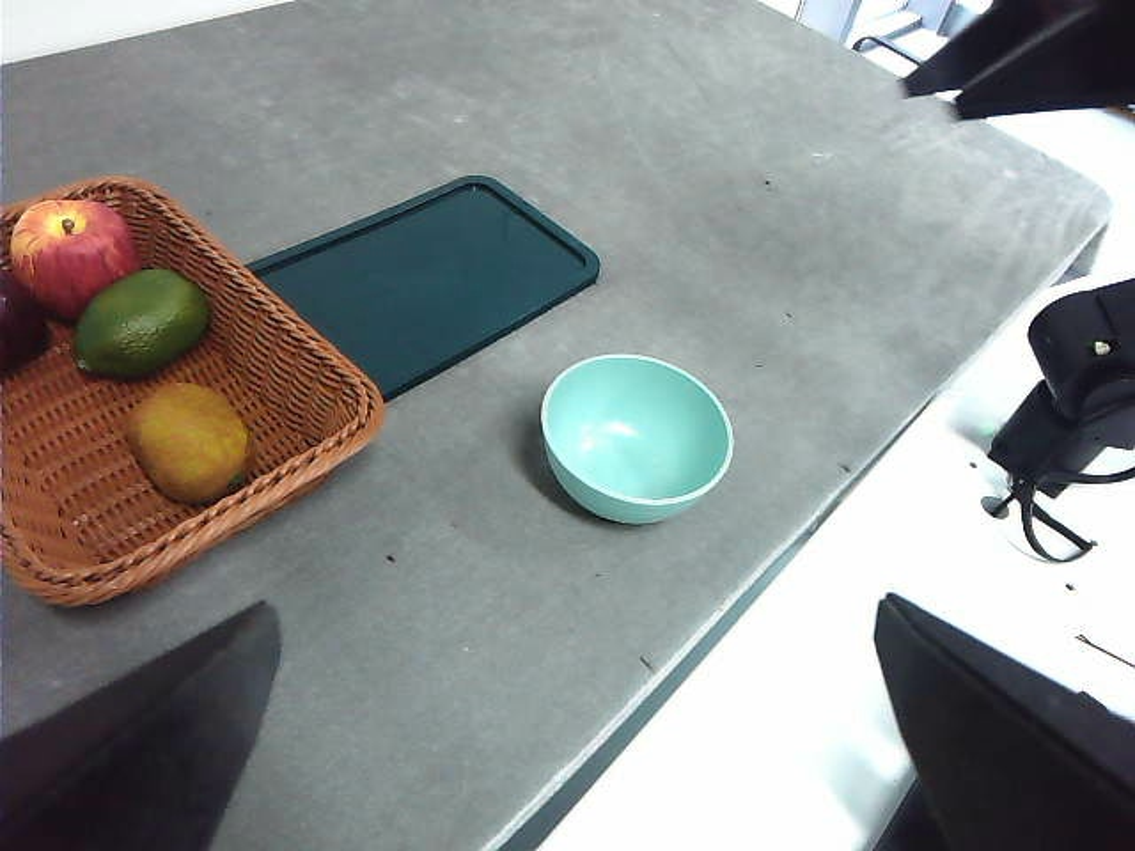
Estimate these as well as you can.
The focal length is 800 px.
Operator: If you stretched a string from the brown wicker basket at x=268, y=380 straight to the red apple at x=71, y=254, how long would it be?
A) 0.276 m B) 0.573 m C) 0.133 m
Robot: C) 0.133 m
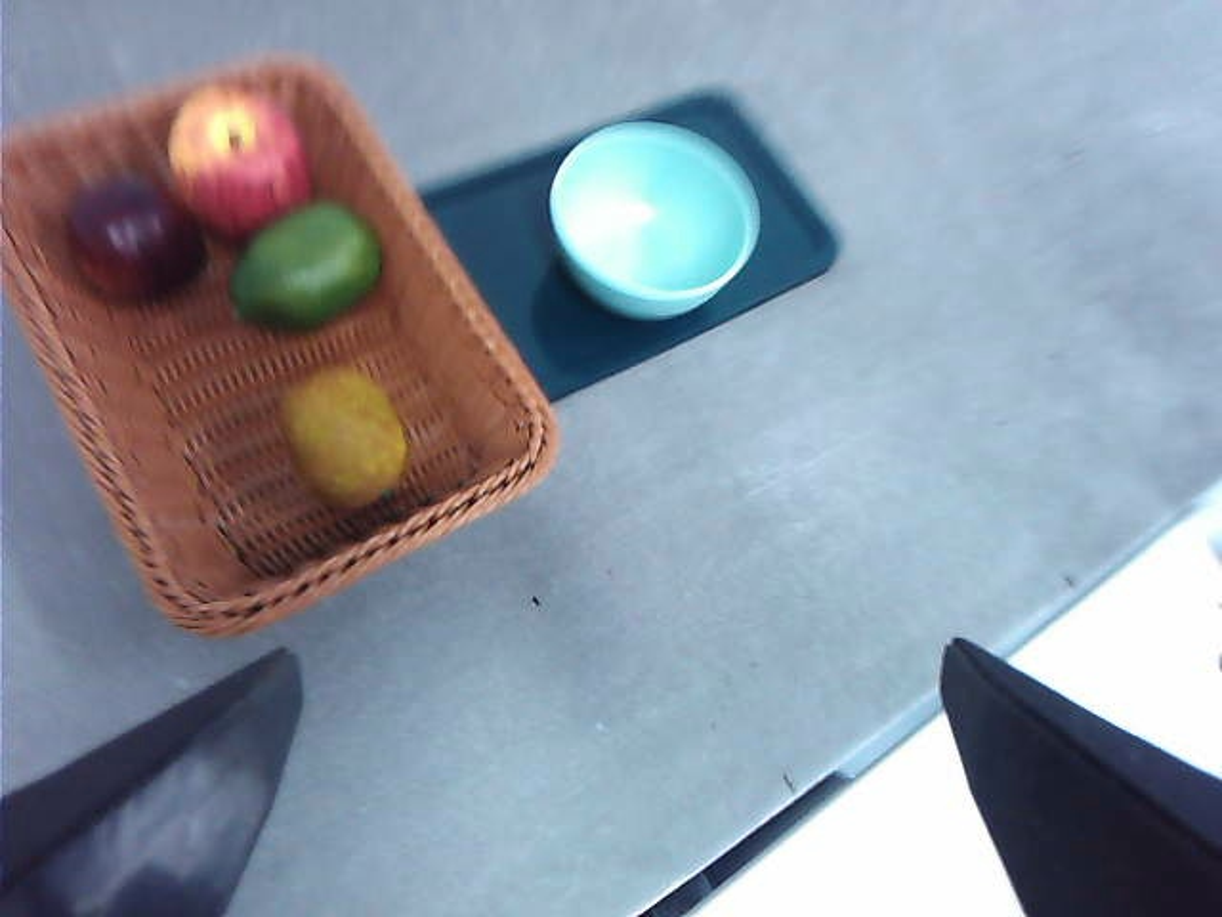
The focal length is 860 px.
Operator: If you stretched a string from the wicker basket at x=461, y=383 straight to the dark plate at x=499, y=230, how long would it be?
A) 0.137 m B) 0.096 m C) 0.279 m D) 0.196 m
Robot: A) 0.137 m
